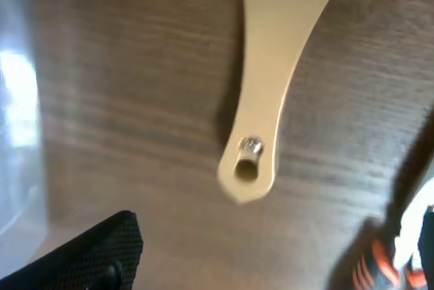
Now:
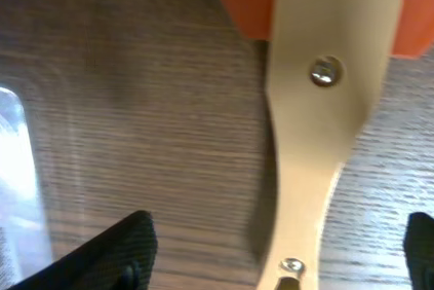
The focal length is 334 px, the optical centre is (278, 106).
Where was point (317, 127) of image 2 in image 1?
[283, 2]
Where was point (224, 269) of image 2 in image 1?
[194, 155]
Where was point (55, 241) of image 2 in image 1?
[46, 112]
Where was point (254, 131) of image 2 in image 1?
[231, 15]
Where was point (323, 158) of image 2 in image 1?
[287, 35]
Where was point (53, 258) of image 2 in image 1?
[42, 129]
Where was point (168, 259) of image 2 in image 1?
[147, 142]
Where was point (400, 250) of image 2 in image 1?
[356, 151]
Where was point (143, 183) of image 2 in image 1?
[126, 60]
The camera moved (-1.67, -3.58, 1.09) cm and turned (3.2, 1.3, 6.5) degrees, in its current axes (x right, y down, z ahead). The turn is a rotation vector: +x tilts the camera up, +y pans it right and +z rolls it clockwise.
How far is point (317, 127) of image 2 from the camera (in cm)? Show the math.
Match in image 1: (283, 2)
Lens distortion: small
Corrected for the turn = (283, 2) rotated by (-3.2, -1.3, -6.5) degrees = (265, 23)
Shift in y = 23 - 127 = -104 px
Pixels from centre = 23 - 106 = -83 px
Depth = (focal length * move down - pixels from centre * move ahead) / shift = (334 * (-3.58) - (-83) * 1.09) / (-104) = (-1195.72 - (-90.47)) / (-104) = -1105.25 / (-104) = 10.6 cm
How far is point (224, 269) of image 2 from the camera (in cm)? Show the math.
Match in image 1: (194, 155)
Lens distortion: small
Corrected for the turn = (194, 155) rotated by (-3.2, -1.3, -6.5) degrees = (192, 184)
Shift in y = 184 - 269 = -85 px
Pixels from centre = 184 - 106 = 78 px
Depth = (focal length * move down - pixels from centre * move ahead) / shift = (334 * (-3.58) - 78 * 1.09) / (-85) = (-1195.72 - 85.02) / (-85) = -1280.74 / (-85) = 15.1 cm
